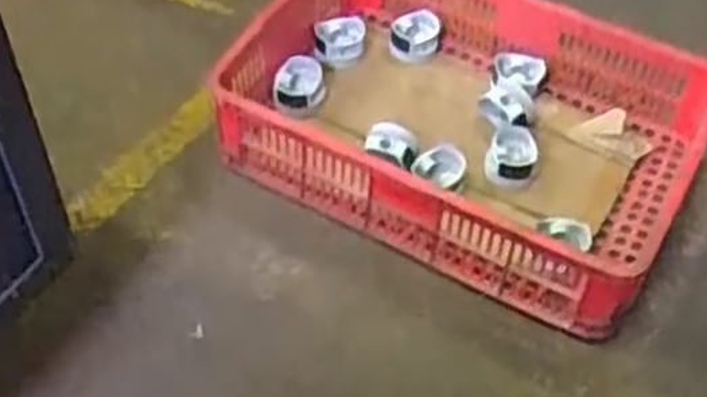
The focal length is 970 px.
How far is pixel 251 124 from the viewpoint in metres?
1.29

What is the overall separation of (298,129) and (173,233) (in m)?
0.22

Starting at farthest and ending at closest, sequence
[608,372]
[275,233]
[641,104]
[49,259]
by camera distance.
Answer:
1. [641,104]
2. [275,233]
3. [608,372]
4. [49,259]

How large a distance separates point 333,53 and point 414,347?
19.26 inches

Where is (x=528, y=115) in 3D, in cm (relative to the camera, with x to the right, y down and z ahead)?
(25.2, -12.0, 139.0)

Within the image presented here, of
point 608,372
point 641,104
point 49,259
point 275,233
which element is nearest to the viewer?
point 49,259

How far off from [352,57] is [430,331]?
0.47 m

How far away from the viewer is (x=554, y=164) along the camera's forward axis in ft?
4.46

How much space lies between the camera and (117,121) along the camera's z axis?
1.52 m

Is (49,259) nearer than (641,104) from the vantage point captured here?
Yes

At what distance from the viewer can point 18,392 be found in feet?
3.60

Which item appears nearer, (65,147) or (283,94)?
(65,147)

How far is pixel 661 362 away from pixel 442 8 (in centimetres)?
65.3

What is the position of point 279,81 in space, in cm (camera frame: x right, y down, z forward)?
(-10.8, -17.1, 142.1)

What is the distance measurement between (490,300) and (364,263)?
0.561 ft

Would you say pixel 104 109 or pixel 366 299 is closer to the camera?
pixel 366 299

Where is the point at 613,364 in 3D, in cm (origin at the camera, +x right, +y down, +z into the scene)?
(31.5, 20.1, 117.1)

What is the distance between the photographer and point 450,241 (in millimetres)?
1255

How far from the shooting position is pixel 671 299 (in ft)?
4.08

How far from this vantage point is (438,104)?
1.47m

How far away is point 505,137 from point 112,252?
1.838 ft

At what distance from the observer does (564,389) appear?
1.17 meters

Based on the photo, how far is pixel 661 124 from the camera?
1.42 meters
